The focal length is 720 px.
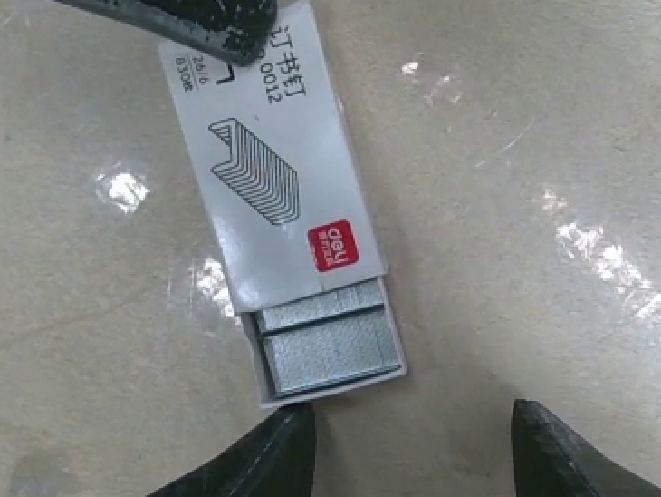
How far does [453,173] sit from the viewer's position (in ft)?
0.491

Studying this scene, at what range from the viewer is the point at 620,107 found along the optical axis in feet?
0.473

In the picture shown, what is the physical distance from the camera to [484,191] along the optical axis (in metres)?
0.148

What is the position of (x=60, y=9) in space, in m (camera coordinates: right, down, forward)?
(-0.057, -0.050, 0.166)

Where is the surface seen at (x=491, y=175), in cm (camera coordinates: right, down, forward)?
(3.4, -1.5, 14.8)

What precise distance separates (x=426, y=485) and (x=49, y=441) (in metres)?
0.085

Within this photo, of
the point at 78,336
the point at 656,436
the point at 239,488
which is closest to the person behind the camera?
the point at 239,488

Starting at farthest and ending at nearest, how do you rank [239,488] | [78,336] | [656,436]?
[78,336] → [656,436] → [239,488]

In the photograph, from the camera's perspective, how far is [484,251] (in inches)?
5.83

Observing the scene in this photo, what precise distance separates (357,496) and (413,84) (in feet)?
0.290

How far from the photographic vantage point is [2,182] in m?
0.167

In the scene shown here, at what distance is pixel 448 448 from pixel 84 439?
0.266 feet

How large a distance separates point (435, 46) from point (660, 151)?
51mm

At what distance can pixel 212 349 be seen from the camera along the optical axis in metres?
0.158

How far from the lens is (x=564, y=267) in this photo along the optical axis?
0.475 feet

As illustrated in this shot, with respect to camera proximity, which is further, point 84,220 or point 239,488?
point 84,220

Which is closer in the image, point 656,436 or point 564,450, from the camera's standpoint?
point 564,450

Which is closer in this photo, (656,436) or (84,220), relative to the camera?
(656,436)

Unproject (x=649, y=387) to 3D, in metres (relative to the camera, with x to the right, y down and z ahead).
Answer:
(0.067, 0.029, 0.141)

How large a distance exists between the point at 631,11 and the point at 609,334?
0.066 meters

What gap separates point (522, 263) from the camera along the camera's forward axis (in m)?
0.146

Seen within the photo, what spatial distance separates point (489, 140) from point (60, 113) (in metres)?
0.092

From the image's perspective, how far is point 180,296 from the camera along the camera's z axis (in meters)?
0.159
